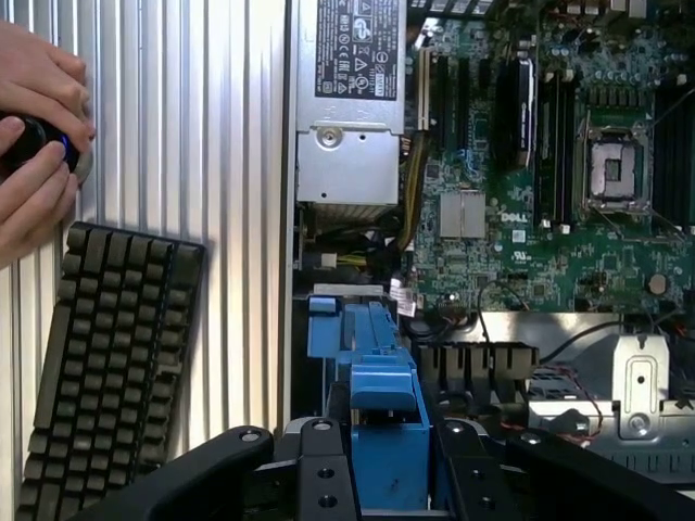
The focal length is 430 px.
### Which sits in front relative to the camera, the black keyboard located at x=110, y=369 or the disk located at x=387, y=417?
disk

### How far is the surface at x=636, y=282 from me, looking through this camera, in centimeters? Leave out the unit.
43.2

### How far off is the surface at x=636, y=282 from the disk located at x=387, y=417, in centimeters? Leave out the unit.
41.9

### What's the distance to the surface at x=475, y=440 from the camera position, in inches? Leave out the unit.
4.2

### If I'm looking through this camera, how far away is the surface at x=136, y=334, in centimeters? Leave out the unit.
38.8

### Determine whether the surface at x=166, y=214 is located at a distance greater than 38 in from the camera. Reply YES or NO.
NO

